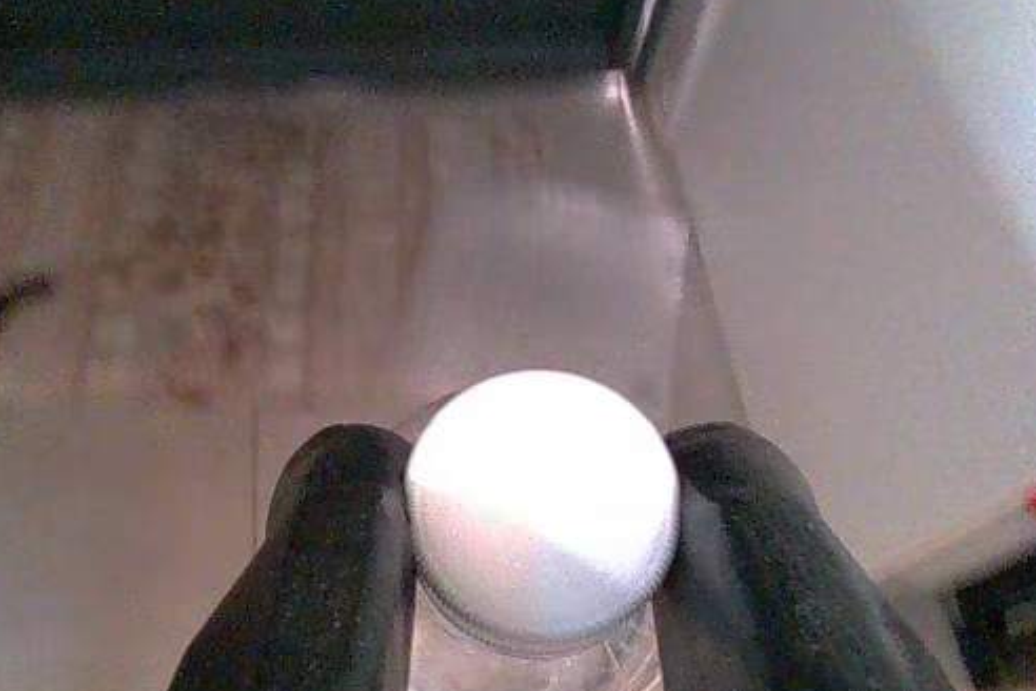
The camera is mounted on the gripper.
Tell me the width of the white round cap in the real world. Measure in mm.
26 mm.
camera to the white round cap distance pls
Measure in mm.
82 mm.
